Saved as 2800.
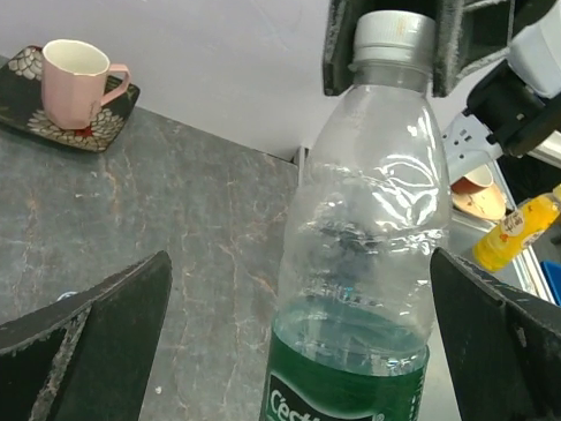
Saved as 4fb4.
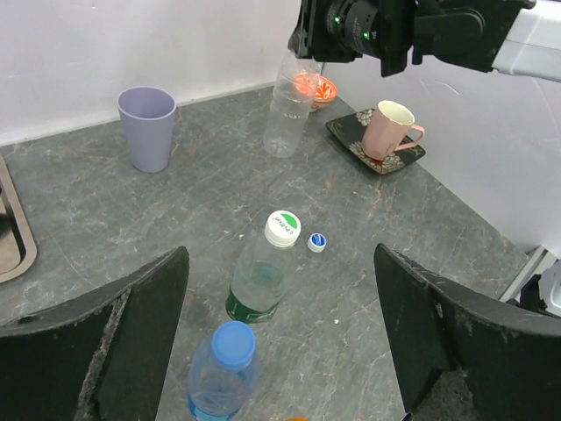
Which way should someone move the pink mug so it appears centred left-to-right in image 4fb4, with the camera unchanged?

left

